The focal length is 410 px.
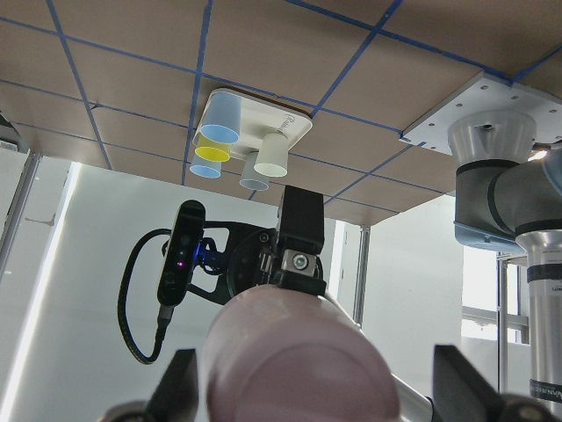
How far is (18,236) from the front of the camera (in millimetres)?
1248

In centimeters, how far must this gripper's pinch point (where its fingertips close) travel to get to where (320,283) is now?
5.0

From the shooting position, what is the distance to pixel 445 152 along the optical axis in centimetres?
89.2

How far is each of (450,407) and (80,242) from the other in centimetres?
244.0

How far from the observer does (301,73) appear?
71.2cm

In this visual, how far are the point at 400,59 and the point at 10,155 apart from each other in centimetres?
166.0

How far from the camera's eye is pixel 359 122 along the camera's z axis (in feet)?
2.762

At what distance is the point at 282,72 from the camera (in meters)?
0.717

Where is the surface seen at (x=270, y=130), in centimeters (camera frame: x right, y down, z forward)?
(-2.7, -18.3, 92.7)

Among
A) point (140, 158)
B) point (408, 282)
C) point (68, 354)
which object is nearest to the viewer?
point (140, 158)

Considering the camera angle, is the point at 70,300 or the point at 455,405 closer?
the point at 455,405

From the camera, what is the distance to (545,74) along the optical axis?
62.5 cm

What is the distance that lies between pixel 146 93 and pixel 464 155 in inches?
25.32

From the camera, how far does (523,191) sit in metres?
0.601

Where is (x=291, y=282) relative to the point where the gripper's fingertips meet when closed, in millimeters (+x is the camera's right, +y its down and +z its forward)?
(-8, -23, 40)

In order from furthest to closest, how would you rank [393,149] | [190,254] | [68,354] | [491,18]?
[68,354] → [393,149] → [491,18] → [190,254]

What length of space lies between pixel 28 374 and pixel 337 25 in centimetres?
232.0

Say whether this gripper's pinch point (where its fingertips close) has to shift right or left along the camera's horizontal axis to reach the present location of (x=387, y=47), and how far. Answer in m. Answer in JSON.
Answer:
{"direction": "right", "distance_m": 0.148}

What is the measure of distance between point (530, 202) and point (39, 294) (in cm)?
232.6

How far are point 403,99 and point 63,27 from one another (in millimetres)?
600

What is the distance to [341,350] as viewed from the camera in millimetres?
137

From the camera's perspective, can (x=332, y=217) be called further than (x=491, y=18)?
Yes

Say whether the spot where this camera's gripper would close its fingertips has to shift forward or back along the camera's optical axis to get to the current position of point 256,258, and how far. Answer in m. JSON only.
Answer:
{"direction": "forward", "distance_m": 0.157}

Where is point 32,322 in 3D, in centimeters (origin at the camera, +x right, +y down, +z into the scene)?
(-131.1, 58.3, 213.5)

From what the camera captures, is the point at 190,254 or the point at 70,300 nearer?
the point at 190,254

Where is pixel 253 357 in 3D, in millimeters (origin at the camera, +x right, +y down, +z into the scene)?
(-9, 47, 130)

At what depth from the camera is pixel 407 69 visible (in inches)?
26.06
